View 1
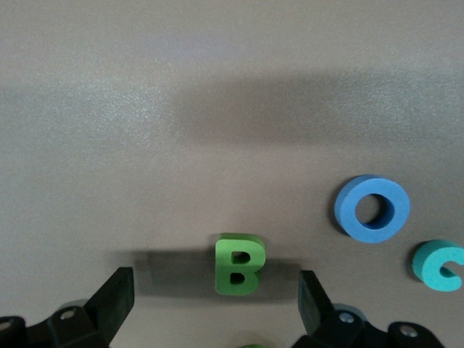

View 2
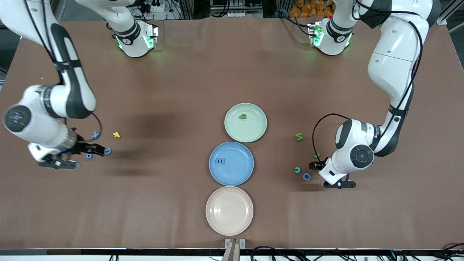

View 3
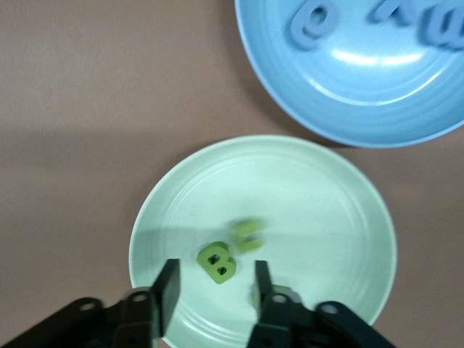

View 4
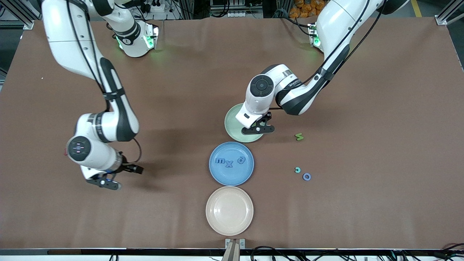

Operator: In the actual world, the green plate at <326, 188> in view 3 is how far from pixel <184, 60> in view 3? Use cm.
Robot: approx. 14.2cm
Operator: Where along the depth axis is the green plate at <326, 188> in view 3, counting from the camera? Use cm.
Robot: approx. 21.2cm
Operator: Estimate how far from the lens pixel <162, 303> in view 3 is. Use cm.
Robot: approx. 12.8cm
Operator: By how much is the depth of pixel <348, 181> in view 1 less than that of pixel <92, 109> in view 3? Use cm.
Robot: 7.4cm
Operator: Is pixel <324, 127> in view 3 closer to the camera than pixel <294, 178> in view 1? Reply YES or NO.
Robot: NO
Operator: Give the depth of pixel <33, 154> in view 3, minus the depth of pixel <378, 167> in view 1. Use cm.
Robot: 8.3cm
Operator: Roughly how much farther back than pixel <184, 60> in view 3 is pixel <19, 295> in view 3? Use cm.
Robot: approx. 4.2cm
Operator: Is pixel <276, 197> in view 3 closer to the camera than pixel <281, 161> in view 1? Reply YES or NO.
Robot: NO
